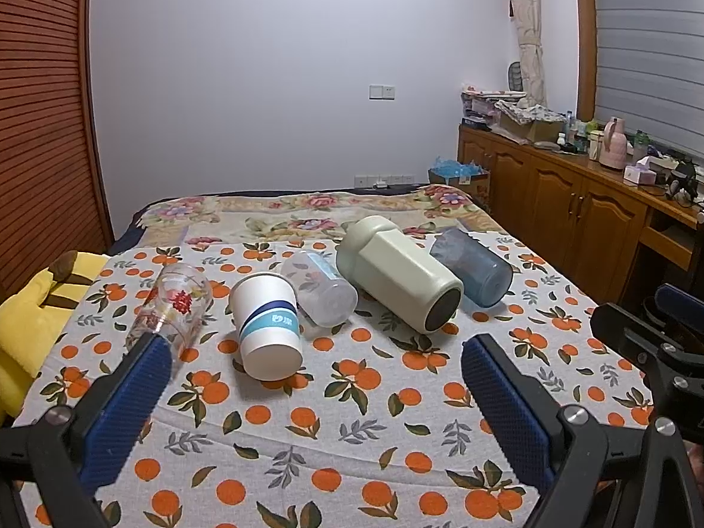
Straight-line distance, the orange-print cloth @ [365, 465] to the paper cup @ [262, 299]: 7 inches.
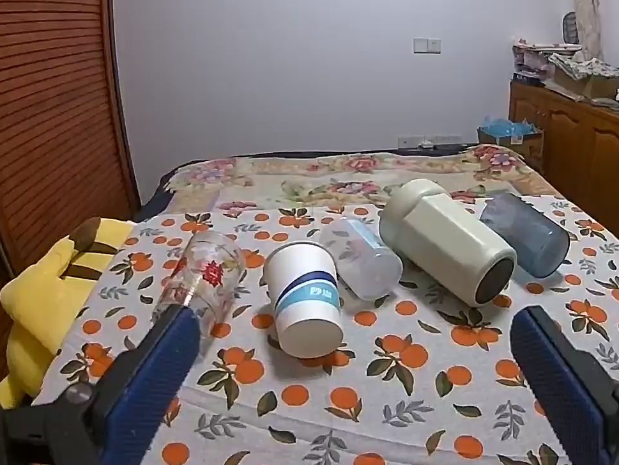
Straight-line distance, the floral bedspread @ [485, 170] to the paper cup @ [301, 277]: 50 inches.
